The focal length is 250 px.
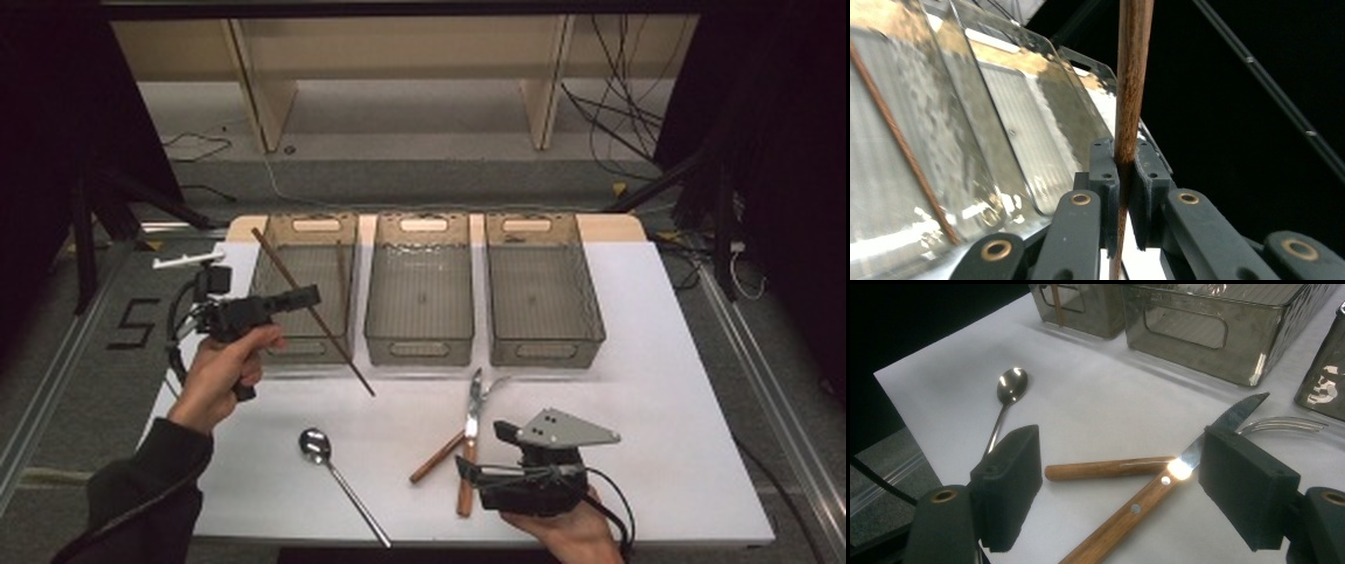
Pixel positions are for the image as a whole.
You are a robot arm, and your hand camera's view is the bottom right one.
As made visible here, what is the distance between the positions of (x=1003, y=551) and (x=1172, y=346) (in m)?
0.239

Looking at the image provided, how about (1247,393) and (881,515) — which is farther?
(881,515)

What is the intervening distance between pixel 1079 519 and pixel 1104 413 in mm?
102

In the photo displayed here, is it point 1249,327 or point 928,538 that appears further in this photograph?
point 1249,327

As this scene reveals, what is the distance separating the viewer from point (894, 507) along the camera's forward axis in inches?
40.75

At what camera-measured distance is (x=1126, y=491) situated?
0.611ft

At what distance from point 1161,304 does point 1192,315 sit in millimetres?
32

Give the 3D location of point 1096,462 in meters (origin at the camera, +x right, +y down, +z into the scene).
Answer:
(0.000, 0.029, 0.191)

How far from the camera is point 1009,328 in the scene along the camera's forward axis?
1.337 ft

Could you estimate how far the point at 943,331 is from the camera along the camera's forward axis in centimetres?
101.1

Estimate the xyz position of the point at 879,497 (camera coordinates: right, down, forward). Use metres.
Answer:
(-0.931, 0.318, 1.080)

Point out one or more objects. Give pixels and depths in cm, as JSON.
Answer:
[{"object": "wooden-handled knife", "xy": [1142, 503], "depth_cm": 16.2}]

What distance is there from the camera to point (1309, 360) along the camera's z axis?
0.239 metres

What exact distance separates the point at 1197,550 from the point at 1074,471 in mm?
95

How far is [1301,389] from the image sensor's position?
19.7cm

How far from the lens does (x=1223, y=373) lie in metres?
0.232

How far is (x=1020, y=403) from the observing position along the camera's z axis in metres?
0.277

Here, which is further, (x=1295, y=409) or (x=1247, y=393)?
(x=1247, y=393)
